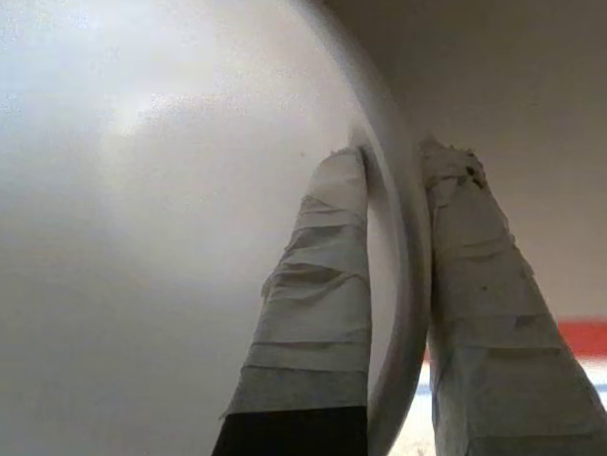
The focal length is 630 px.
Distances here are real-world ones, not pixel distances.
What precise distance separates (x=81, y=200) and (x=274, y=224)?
50 mm

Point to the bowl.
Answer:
(57, 214)

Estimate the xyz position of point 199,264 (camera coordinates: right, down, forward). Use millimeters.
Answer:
(-26, 9, 164)

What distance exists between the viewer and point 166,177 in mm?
164

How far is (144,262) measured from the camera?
0.166m

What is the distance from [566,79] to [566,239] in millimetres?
37

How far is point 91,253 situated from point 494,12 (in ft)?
0.383

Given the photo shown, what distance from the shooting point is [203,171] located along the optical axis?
0.163 m

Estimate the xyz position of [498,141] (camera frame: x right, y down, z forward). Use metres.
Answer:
(0.046, -0.020, 0.146)

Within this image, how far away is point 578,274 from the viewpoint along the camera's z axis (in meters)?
0.142

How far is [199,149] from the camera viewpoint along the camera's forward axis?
0.162 meters

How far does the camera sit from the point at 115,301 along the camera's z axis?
0.166 meters

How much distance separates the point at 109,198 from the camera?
0.542 ft

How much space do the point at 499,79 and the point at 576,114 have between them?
1.9 cm

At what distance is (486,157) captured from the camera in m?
0.147
